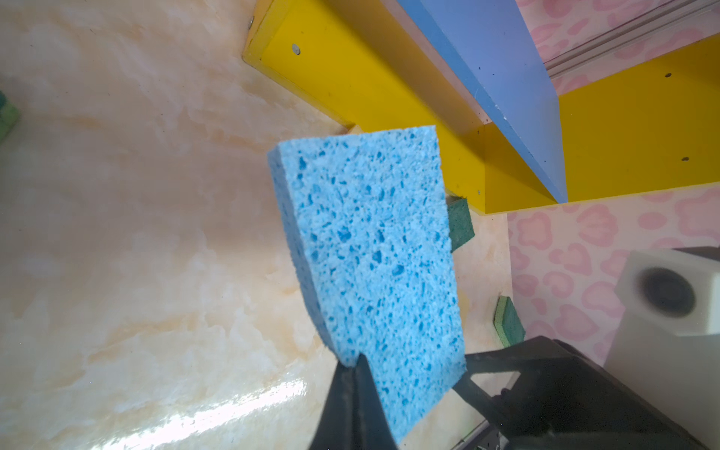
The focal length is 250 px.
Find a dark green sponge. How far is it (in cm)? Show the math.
Position in the image: (458, 211)
Endpoints: (458, 199), (463, 244)
Span in the image = √((463 − 458)² + (244 − 199)²) = 45 px
Actual span ≈ 7.4 cm
Distance = focal length × actual span ÷ span in the image = 250 × 7.4 ÷ 45 = 41.1 cm
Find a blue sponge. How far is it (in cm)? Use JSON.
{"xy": [358, 188], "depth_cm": 8.6}
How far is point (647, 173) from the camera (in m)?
0.363
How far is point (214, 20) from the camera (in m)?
0.220
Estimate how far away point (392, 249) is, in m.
0.095
